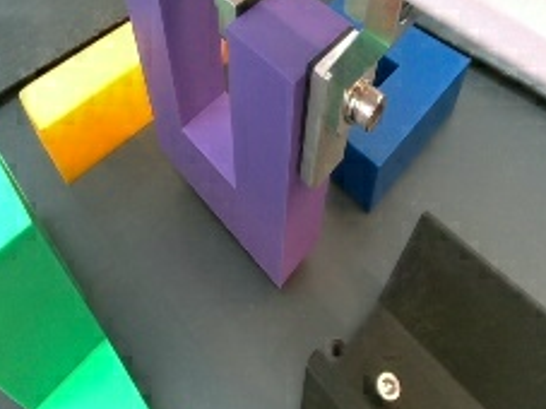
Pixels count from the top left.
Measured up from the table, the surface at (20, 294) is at 8.5cm.
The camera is 17.6cm above the table.
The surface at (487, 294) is 3.2cm above the table.
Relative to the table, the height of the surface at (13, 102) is 0.0cm.
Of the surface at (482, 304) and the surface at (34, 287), the surface at (482, 304) is lower.
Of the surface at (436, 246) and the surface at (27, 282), the surface at (27, 282) is higher.
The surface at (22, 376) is 6.1cm above the table.
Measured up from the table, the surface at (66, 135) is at 2.5cm.
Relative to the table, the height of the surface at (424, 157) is 0.0cm.
